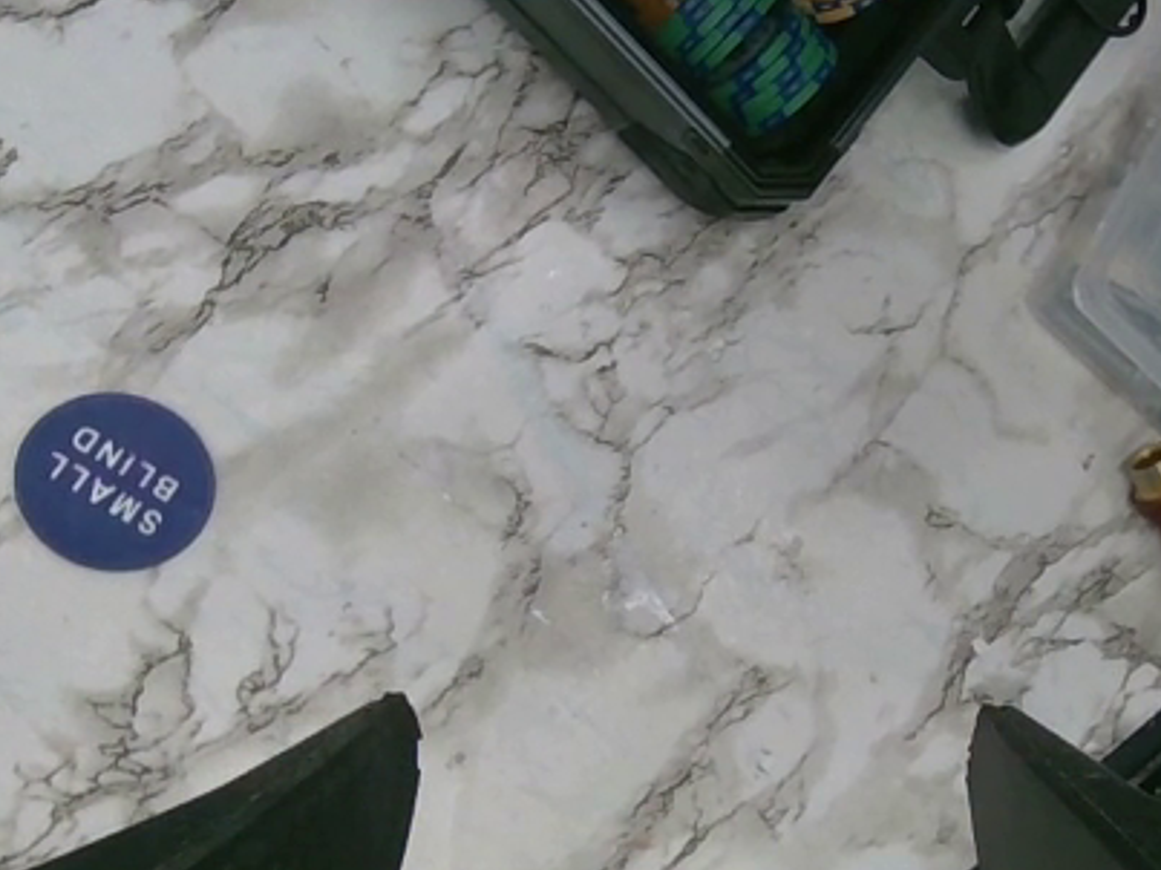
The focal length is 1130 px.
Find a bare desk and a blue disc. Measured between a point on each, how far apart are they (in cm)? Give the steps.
Bare desk: at (672, 519), depth ≈ 36.7 cm
Blue disc: at (113, 479), depth ≈ 29.9 cm
Gap across the image ≈ 14.5 cm
Depth gap = 36.7 - 29.9 = 6.8 cm
Distance = √(gap across the image² + depth gap²) = √(14.5² + 6.8²) = 16.0 cm
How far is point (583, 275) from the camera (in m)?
0.347
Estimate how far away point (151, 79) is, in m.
0.296
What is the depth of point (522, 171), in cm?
33.7
